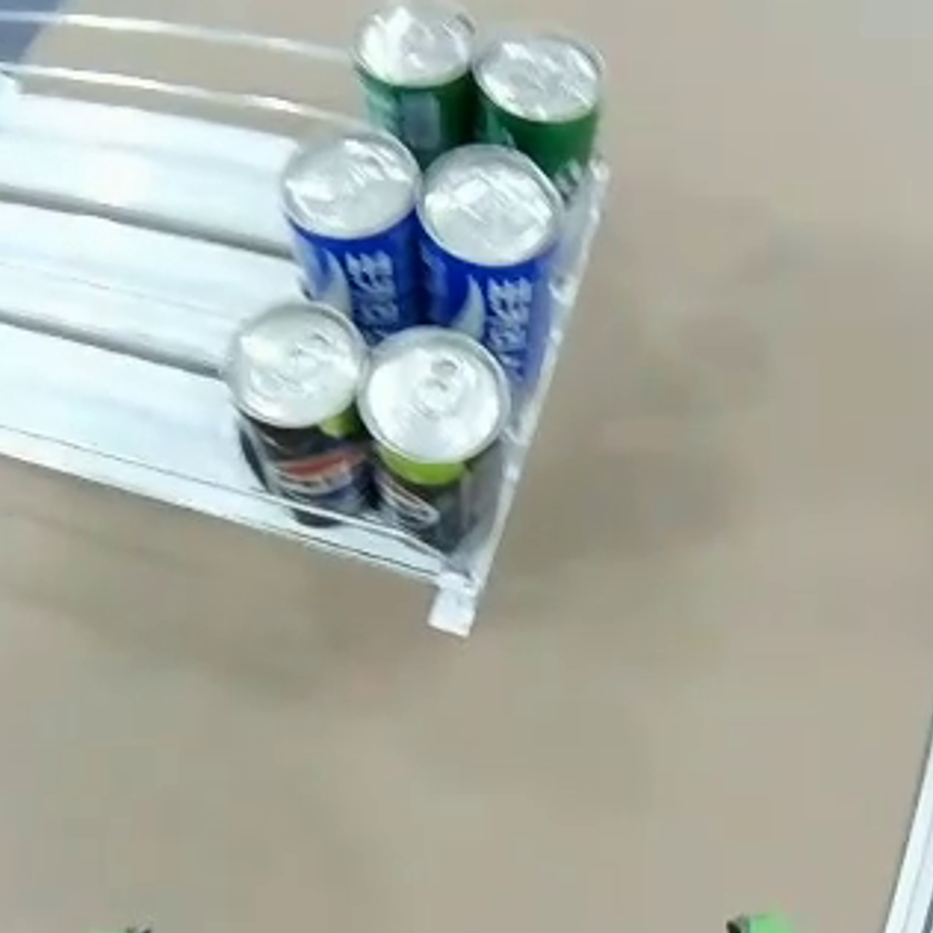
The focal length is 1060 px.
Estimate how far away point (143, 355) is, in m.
0.515
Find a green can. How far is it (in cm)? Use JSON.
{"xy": [417, 42], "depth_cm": 39.4}
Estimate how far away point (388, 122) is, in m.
0.412
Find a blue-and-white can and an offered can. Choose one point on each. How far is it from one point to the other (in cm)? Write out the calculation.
Blue-and-white can: at (488, 205), depth ≈ 37.2 cm
Offered can: at (352, 184), depth ≈ 37.7 cm
Offset in the image plane ≈ 5.2 cm
Depth offset = 37.7 − 37.2 = 0.5 cm
Straight-line distance = √(offset in the image plane² + depth offset²) = √(5.2² + 0.5²) = 5.2 cm
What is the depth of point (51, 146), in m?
0.545
